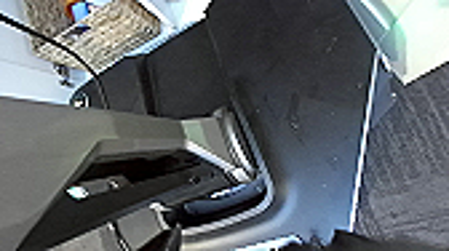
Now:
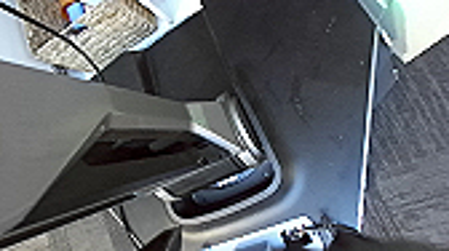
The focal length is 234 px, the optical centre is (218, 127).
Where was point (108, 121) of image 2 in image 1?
[101, 147]
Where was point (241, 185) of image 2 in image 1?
[234, 198]
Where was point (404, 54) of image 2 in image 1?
[404, 76]
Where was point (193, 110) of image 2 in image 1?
[188, 128]
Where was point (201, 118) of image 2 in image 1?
[197, 136]
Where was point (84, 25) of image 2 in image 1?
[87, 25]
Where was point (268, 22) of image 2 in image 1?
[270, 38]
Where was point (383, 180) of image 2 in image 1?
[376, 198]
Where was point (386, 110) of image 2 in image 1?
[383, 129]
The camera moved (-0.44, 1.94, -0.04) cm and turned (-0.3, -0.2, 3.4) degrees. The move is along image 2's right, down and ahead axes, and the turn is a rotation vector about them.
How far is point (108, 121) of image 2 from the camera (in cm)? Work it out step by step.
Match in image 1: (101, 147)
Lens distortion: small
With the camera's turn undone = (101, 147) rotated by (0.3, 0.2, -3.4) degrees = (103, 153)
Shift in y = 153 - 121 = 32 px
Pixels from centre = 153 - 127 = 26 px
Depth = (focal length * move down - pixels from centre * move ahead) / shift = (234 * 1.94 - 26 * (-0.04)) / 32 = (453.96 - (-1.04)) / 32 = 455 / 32 = 14.2 cm
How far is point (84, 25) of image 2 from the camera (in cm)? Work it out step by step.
Match in image 1: (87, 25)
Lens distortion: small
With the camera's turn undone = (87, 25) rotated by (0.3, 0.2, -3.4) degrees = (82, 32)
Shift in y = 32 - 25 = 7 px, too small to triangulate
Depth by eye: about 59.1 cm
